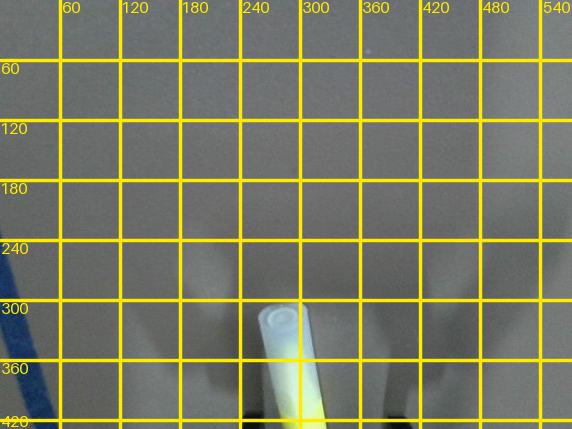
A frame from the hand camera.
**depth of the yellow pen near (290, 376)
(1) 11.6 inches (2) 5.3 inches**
(2) 5.3 inches

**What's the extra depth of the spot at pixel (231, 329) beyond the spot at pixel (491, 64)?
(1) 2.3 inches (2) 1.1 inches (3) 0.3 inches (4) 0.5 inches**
(2) 1.1 inches

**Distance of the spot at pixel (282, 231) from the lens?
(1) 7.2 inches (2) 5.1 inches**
(2) 5.1 inches

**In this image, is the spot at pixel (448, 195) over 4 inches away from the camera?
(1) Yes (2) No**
(1) Yes

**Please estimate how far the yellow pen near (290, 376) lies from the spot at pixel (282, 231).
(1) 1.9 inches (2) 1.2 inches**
(1) 1.9 inches

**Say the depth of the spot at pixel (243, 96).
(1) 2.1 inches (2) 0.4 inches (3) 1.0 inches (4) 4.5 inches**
(4) 4.5 inches

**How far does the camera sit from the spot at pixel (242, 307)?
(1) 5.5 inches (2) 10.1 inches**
(1) 5.5 inches

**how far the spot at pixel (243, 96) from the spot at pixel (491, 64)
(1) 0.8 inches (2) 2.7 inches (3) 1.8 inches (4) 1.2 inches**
(2) 2.7 inches

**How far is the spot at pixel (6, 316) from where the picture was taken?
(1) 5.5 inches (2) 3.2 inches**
(1) 5.5 inches

